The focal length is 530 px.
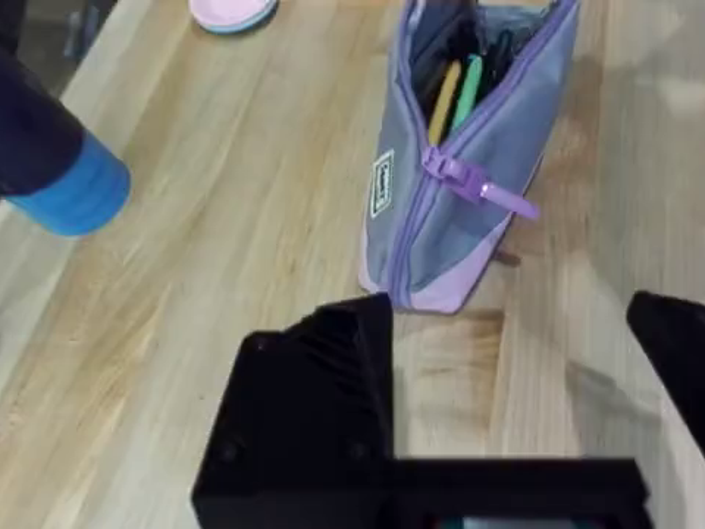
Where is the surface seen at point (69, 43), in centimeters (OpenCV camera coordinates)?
(-87.8, -68.9, 174.2)

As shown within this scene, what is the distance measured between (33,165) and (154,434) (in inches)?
7.42

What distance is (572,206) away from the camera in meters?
0.35

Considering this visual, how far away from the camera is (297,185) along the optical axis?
40.3 centimetres

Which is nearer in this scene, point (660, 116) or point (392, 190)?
point (392, 190)

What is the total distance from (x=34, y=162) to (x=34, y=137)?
0.053ft

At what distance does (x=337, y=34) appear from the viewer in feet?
1.52

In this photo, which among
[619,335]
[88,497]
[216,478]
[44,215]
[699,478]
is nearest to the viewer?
[216,478]

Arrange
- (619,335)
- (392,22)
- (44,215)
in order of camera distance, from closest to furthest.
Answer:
(619,335), (44,215), (392,22)

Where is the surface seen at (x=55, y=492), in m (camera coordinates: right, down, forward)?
(-0.180, 0.139, 0.338)

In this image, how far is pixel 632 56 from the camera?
0.40 metres

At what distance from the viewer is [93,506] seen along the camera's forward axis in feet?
1.08

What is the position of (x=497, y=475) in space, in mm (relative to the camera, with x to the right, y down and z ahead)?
(25, 37, 92)

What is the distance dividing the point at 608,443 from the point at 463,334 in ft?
0.33

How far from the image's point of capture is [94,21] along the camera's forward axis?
5.915 ft

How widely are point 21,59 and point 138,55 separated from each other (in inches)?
62.17

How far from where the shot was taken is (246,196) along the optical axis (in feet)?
1.34

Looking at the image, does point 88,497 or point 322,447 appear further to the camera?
point 88,497

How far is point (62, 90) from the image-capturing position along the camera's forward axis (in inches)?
64.44

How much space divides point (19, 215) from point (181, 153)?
0.14m

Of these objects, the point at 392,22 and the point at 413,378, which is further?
the point at 392,22

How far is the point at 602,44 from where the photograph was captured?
40.4 centimetres

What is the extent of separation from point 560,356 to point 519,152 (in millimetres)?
123
